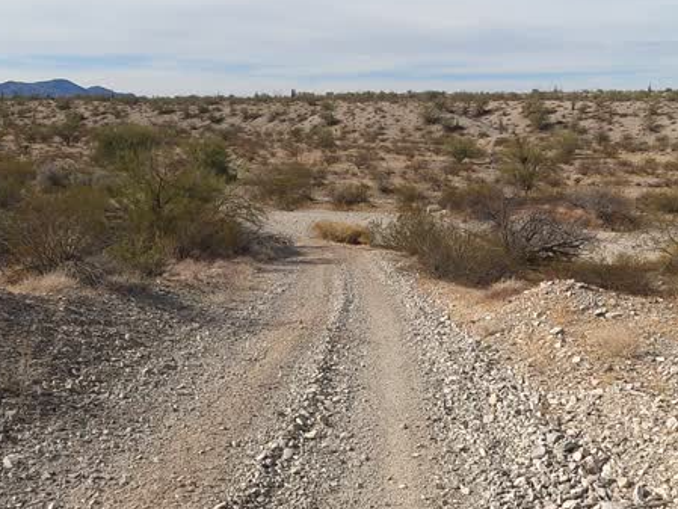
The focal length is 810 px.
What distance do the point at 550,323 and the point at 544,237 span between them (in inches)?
228

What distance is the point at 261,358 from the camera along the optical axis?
10.6 metres

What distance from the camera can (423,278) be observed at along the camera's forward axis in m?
17.2

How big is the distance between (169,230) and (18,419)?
11.4 meters

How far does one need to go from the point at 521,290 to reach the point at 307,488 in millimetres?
8600

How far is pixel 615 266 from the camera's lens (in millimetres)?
15780

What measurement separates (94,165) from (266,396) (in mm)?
28499

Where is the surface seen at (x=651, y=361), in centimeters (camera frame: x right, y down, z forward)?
(375, 129, 960)

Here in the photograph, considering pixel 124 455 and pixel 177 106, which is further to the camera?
pixel 177 106

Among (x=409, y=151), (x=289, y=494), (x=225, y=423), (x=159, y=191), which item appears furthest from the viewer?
(x=409, y=151)

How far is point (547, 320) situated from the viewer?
1168 centimetres

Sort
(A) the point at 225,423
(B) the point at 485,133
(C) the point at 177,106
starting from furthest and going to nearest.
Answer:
(C) the point at 177,106, (B) the point at 485,133, (A) the point at 225,423

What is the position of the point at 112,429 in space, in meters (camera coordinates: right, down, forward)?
(-2.15, 1.67, 7.82)

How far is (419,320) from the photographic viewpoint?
13034 mm

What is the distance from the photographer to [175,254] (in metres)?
18.4

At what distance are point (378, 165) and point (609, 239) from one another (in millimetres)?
21715

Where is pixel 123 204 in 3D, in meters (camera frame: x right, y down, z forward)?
(-5.08, -1.18, 19.33)

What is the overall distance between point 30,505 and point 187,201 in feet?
45.7

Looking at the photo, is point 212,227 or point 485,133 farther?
point 485,133

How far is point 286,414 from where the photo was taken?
8313mm

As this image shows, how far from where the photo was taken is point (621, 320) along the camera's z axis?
11.4 meters

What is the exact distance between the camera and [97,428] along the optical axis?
784 cm

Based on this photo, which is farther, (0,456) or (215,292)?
(215,292)
